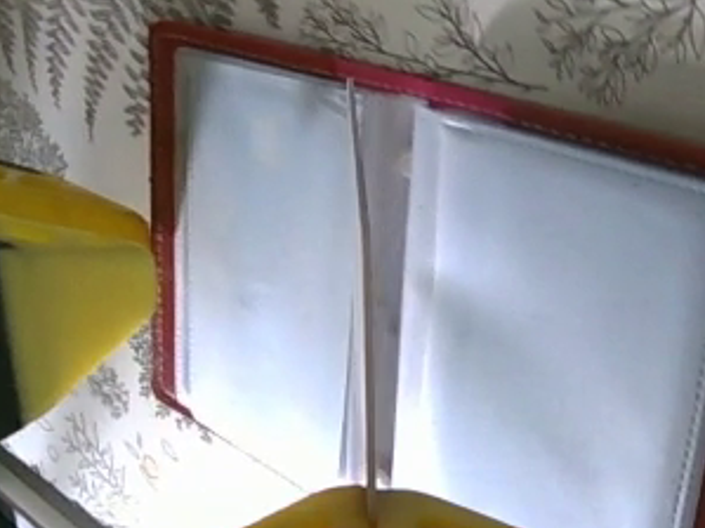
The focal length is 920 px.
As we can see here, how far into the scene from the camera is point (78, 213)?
0.225m

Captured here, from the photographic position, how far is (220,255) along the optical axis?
0.218 metres

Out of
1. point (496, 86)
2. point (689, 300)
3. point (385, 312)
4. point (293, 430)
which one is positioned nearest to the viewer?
point (689, 300)

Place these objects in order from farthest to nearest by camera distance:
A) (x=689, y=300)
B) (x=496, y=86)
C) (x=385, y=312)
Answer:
(x=385, y=312)
(x=496, y=86)
(x=689, y=300)

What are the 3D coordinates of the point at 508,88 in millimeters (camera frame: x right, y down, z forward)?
(28, -31, 162)

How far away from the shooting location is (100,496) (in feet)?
1.024

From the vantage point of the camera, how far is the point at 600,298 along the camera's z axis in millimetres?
150

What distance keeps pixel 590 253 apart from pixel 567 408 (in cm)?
2.8

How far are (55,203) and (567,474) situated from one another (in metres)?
0.135

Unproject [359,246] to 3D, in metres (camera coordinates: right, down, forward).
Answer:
(0.001, -0.004, 0.186)

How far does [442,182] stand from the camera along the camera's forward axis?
16.7 centimetres

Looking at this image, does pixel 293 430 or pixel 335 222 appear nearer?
pixel 335 222

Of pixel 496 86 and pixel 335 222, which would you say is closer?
pixel 496 86

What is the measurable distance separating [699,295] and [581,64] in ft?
0.139

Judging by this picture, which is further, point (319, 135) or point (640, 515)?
point (319, 135)

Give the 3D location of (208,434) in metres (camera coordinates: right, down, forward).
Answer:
(-0.039, 0.046, 0.258)

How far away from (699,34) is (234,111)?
103mm

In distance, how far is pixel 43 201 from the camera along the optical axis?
0.727 ft

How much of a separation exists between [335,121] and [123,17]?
84mm

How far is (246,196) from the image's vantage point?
207 mm

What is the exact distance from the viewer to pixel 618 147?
14.7 cm

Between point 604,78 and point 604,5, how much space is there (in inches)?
0.47

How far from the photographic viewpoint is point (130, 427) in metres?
0.287
